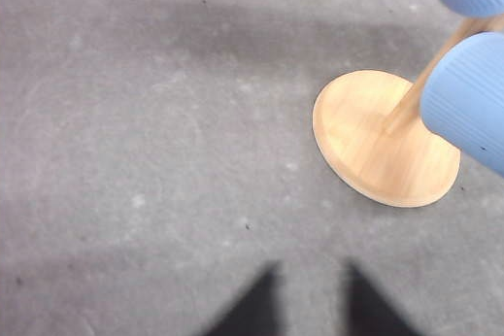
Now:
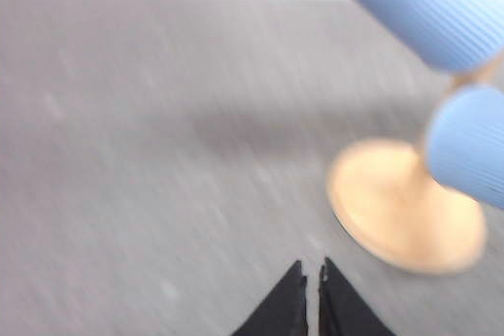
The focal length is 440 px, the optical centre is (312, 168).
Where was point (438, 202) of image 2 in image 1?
[419, 137]
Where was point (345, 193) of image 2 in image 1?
[327, 116]
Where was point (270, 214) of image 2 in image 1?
[247, 128]
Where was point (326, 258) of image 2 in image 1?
[299, 182]
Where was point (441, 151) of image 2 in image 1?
[435, 96]
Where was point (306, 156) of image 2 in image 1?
[292, 69]
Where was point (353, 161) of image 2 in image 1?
[341, 82]
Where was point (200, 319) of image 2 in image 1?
[166, 230]
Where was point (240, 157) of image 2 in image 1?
[221, 60]
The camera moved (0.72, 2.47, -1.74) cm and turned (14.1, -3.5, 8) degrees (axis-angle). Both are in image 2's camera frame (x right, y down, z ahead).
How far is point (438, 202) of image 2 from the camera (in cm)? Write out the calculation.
In image 1: (419, 137)
Lens distortion: small
Without the rotation = (419, 137) rotated by (-14.1, 3.5, -8) degrees = (451, 229)
Shift in y = 229 - 202 = 27 px
Pixels from centre = 229 - 168 = 61 px
Depth = (focal length * move down - pixels from centre * move ahead) / shift = (440 * 2.47 - 61 * (-1.74)) / 27 = (1086.8 - (-106.14)) / 27 = 1192.94 / 27 = 44.2 cm
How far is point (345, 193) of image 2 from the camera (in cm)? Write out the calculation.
In image 1: (327, 116)
Lens distortion: small
Without the rotation = (327, 116) rotated by (-14.1, 3.5, -8) degrees = (354, 221)
Shift in y = 221 - 193 = 28 px
Pixels from centre = 221 - 168 = 53 px
Depth = (focal length * move down - pixels from centre * move ahead) / shift = (440 * 2.47 - 53 * (-1.74)) / 28 = (1086.8 - (-92.22)) / 28 = 1179.02 / 28 = 42.1 cm
